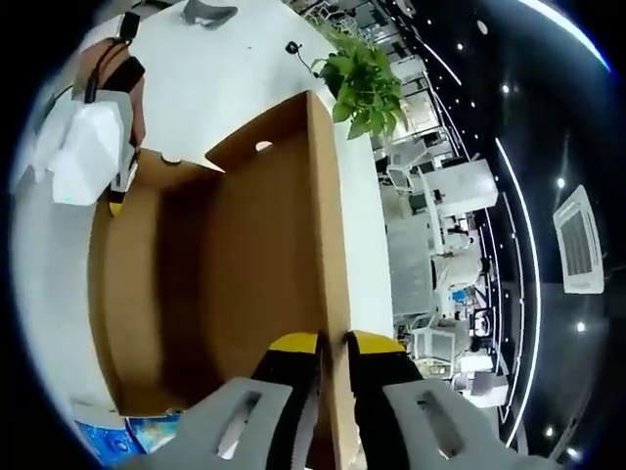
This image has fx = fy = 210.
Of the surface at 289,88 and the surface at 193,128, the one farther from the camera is the surface at 289,88.
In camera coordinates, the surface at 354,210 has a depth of 28.5 inches.
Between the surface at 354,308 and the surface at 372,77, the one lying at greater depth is the surface at 354,308.
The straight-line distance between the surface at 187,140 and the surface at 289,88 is 16.9 inches.
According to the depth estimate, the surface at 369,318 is 27.1 inches from the camera.
